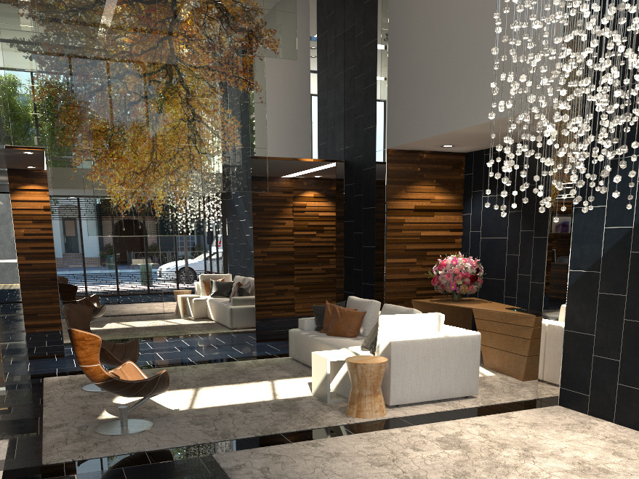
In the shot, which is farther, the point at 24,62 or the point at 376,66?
the point at 376,66

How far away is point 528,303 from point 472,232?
158 cm

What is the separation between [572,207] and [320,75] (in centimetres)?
532

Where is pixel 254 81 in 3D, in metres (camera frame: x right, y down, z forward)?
(-0.85, -2.00, 8.84)

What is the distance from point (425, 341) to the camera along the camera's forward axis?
5.93 m

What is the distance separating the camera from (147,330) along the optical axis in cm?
912

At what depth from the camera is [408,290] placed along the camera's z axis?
30.4 ft

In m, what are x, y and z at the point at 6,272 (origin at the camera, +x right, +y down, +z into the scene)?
(-8.21, 0.88, 16.61)

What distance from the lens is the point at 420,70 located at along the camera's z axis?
8.35 meters

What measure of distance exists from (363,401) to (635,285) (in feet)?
8.10

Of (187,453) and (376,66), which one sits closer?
(187,453)

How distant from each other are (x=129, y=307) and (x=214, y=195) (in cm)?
205

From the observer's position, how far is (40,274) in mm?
11268

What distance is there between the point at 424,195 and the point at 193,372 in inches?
165

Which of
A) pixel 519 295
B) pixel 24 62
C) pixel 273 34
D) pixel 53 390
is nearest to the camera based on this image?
pixel 53 390

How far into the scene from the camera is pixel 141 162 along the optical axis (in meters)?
8.25

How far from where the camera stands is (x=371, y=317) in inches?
299

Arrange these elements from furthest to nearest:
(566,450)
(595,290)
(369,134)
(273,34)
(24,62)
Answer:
(369,134) > (273,34) > (24,62) > (595,290) > (566,450)

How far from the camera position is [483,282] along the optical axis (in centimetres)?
908

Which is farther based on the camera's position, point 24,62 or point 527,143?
point 527,143

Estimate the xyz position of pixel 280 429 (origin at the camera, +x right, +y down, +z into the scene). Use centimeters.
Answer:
(-33, 160, 515)

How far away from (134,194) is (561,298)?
5.25 meters

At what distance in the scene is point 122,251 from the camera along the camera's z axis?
9.01 m
